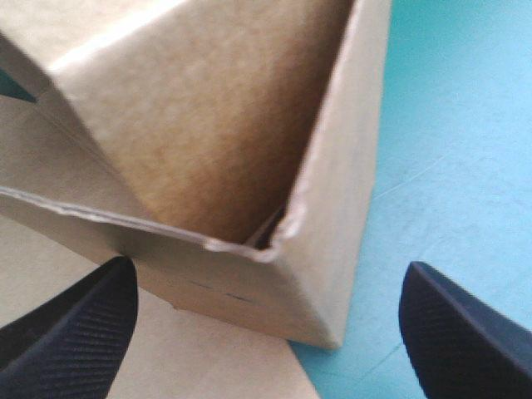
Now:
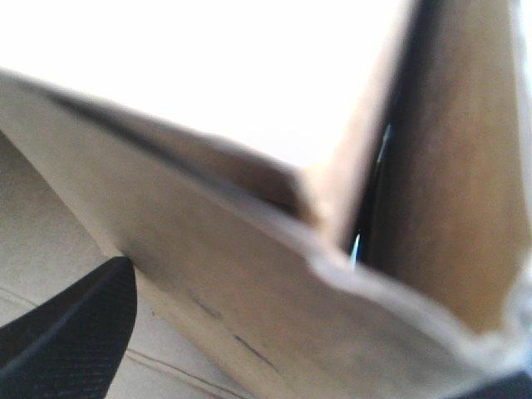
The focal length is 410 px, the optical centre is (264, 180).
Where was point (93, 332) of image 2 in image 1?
on the gripper
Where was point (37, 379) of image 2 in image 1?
on the gripper
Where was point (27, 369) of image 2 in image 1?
on the gripper
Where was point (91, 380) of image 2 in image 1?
on the gripper
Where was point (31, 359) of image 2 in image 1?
on the gripper
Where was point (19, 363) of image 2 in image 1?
on the gripper
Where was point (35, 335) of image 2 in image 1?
on the gripper
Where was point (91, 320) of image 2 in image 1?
on the gripper
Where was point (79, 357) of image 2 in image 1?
on the gripper
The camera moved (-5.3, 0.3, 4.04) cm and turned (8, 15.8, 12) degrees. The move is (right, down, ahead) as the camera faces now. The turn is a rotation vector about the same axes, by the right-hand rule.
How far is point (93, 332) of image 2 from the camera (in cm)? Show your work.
In image 1: it moves with the camera, so can't triangulate
Depth ~ 9.5 cm
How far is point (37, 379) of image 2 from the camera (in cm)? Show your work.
In image 1: it moves with the camera, so can't triangulate
Depth ~ 7.3 cm
